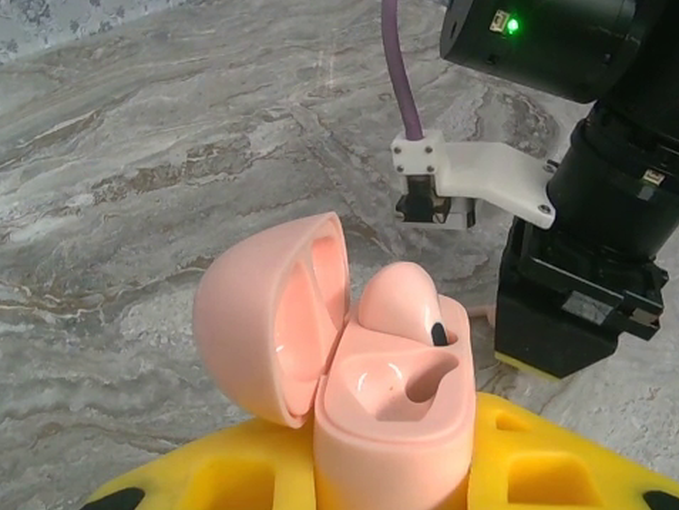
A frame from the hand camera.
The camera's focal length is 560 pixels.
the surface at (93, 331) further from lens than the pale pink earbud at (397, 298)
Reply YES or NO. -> YES.
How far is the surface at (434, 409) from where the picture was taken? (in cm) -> 7.2 cm.
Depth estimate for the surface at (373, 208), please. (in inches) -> 15.6 in.
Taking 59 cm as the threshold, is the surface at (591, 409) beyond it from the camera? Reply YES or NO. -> NO.
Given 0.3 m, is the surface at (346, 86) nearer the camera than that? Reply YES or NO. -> NO.
